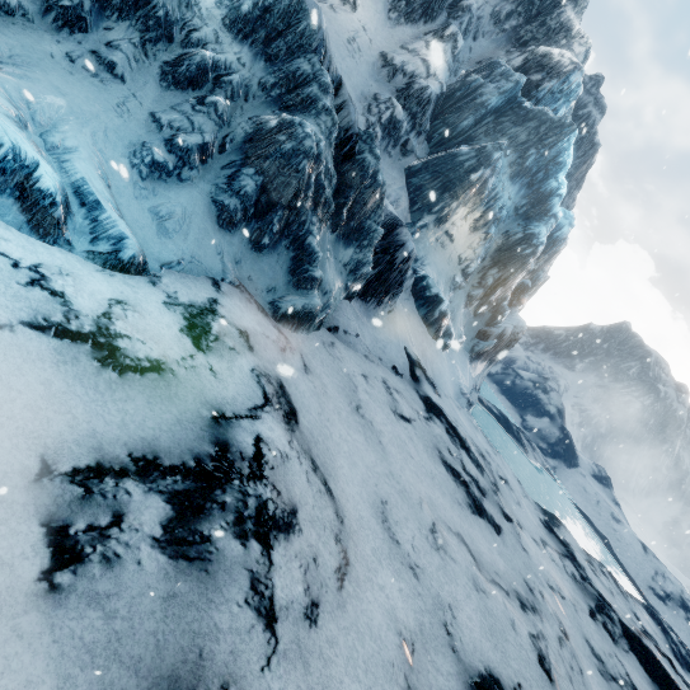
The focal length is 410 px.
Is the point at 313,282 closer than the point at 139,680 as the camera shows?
No

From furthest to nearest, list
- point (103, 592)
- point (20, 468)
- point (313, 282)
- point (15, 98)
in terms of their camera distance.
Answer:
point (313, 282)
point (15, 98)
point (20, 468)
point (103, 592)

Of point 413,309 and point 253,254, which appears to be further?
point 413,309

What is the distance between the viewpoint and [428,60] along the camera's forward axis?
2175cm

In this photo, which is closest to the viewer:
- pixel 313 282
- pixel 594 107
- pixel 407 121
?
pixel 313 282

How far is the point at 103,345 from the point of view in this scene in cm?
461

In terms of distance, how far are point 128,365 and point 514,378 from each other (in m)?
53.7

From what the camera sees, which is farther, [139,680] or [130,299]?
[130,299]

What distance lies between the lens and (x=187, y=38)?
7862mm

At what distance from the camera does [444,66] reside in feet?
75.2

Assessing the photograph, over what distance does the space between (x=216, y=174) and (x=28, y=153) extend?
3.72 meters

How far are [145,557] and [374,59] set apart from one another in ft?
76.4

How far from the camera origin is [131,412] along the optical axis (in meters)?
4.37

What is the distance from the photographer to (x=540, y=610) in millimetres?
9987

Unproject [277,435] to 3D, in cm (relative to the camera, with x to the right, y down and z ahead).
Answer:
(-94, 125, 573)

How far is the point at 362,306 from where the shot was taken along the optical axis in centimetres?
1389

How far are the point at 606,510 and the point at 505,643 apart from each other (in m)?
44.4

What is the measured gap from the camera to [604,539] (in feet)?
119

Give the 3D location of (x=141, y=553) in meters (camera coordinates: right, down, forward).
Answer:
(-1.69, 1.73, 3.47)

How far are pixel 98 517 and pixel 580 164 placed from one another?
4386cm

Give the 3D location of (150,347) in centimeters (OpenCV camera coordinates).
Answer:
(-240, 2, 505)

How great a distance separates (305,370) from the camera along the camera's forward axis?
841cm

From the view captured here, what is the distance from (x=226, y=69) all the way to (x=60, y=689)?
9925 millimetres
